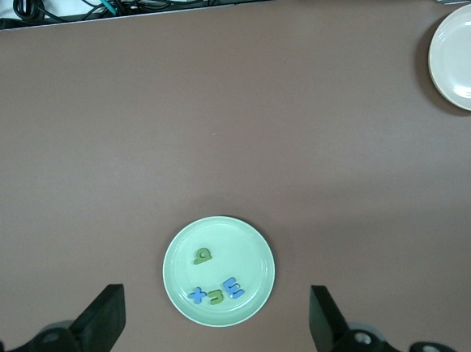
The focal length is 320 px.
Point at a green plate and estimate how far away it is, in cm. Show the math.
Position in the image: (242, 246)
Edges: (162, 271), (275, 271)
Size in the image = 275 − 162 = 113 px
Physical size ≈ 20.2 cm
Depth = focal length × physical size / size in the image = 320 × 20.2 / 113 = 57.2 cm
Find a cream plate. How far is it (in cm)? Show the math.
Position in the image: (464, 56)
Edges: (460, 7), (460, 108)
Size in the image = 108 − 7 = 101 px
Physical size ≈ 18.3 cm
Depth = focal length × physical size / size in the image = 320 × 18.3 / 101 = 58.0 cm
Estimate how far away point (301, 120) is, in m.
0.591
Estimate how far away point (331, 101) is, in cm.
59.2
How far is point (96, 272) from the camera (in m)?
0.583
